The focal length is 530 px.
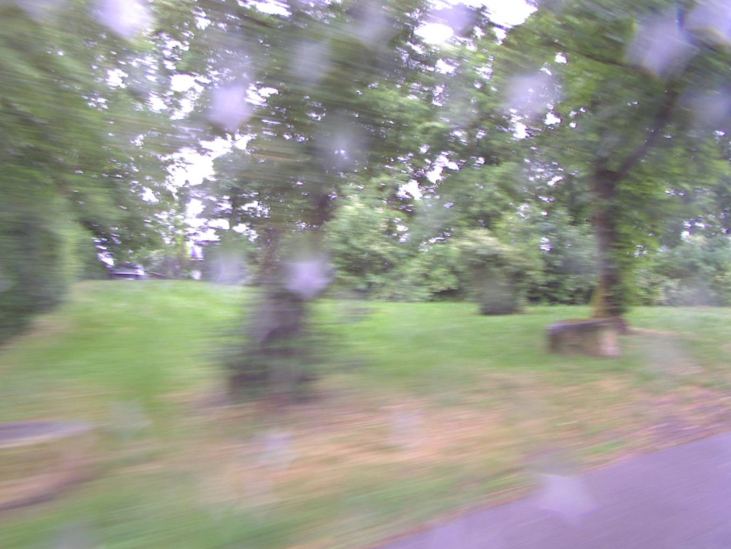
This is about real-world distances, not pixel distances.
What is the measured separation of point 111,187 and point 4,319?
2096 cm

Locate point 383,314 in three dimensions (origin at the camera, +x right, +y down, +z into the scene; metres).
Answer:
(0.39, 0.86, 12.19)

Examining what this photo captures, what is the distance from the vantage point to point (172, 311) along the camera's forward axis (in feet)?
37.2

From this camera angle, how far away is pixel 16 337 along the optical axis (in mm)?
8577

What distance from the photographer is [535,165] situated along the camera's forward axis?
24.8 meters

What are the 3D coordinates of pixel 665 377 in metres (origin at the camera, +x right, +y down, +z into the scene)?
(3.70, 1.22, 7.04)

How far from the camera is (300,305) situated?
190 inches

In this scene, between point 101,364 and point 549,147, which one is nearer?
point 101,364

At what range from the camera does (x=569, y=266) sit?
1746 centimetres

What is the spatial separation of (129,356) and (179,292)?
9534 mm

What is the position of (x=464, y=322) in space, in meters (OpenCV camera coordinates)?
(1.87, 0.89, 10.41)

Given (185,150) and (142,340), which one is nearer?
(185,150)

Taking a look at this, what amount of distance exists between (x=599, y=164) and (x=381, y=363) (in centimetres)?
659

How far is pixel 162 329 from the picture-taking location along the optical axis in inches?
363

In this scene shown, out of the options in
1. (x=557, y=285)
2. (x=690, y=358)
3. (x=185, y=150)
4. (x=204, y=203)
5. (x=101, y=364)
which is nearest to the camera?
(x=185, y=150)

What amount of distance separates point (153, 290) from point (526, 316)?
11225 millimetres

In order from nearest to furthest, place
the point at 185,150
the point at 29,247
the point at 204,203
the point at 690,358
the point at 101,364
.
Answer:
the point at 185,150 → the point at 101,364 → the point at 690,358 → the point at 29,247 → the point at 204,203

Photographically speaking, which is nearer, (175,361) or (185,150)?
(185,150)

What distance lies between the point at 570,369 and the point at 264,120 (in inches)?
200

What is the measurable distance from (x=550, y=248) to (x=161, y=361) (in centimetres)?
1321

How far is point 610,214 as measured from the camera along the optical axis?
1031cm

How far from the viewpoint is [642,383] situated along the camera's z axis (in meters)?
6.67

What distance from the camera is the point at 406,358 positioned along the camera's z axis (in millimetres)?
7047
